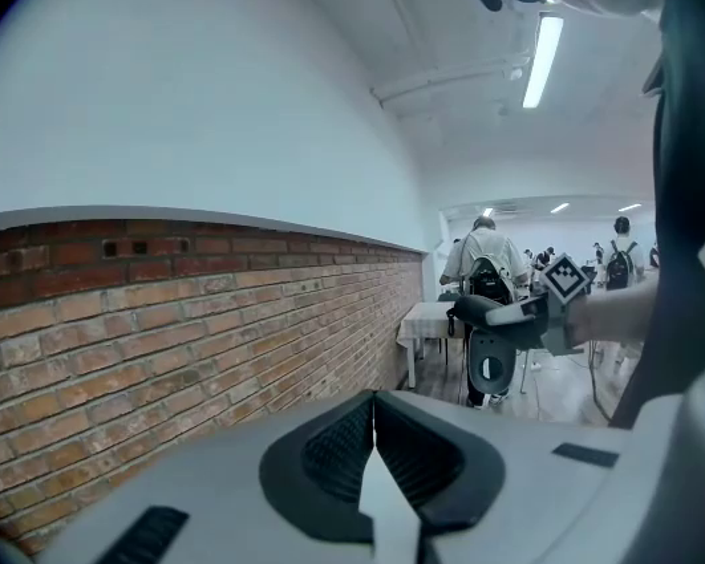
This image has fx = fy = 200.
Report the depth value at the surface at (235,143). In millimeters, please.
457 mm, roughly.
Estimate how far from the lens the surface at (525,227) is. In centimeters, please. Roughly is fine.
That's 386 cm.
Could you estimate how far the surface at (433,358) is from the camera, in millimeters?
2366 mm or so.
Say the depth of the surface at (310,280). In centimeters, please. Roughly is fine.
Roughly 90 cm from the viewpoint.
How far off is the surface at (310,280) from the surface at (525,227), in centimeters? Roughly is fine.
544 cm
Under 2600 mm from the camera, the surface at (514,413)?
Yep
